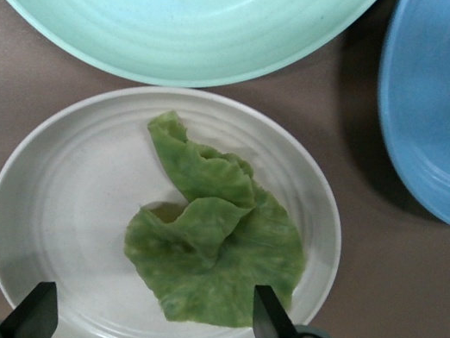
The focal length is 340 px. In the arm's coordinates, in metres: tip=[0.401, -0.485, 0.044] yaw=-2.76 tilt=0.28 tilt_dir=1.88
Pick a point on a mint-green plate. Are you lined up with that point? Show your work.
Mint-green plate: pixel (167, 24)
Spot straight below the gripper: (161, 252)
Error right in the picture: about 0.007 m
Error up in the picture: about 0.127 m
Picture right, in the arm's axes = (cos(yaw), sin(yaw)) = (cos(-2.76), sin(-2.76)) = (-0.928, -0.372)
Picture up, in the arm's axes = (-sin(yaw), cos(yaw)) = (0.372, -0.928)
Move = error right * picture right + error up * picture up = 0.007 * (-0.928, -0.372) + 0.127 * (0.372, -0.928) = (0.041, -0.120) m
Goal = tip + move = (0.401, -0.485) + (0.041, -0.120) = (0.442, -0.605) m
Length of the move = sqrt(0.041^2 + (-0.120)^2) = 0.127 m
Lined up (within 0.02 m)? 0.127 >= 0.02, so no
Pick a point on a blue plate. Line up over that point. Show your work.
Blue plate: pixel (414, 86)
Spot straight below the gripper: (161, 252)
Error right in the picture: about 0.132 m
Error up in the picture: about 0.097 m
Picture right, in the arm's axes = (cos(yaw), sin(yaw)) = (cos(-2.76), sin(-2.76)) = (-0.928, -0.372)
Picture up, in the arm's axes = (-sin(yaw), cos(yaw)) = (0.372, -0.928)
Move = error right * picture right + error up * picture up = 0.132 * (-0.928, -0.372) + 0.097 * (0.372, -0.928) = (-0.086, -0.139) m
Goal = tip + move = (0.401, -0.485) + (-0.086, -0.139) = (0.315, -0.624) m
Length of the move = sqrt((-0.086)^2 + (-0.139)^2) = 0.163 m
Already lined up (within 0.02 m)? 0.163 >= 0.02, so no
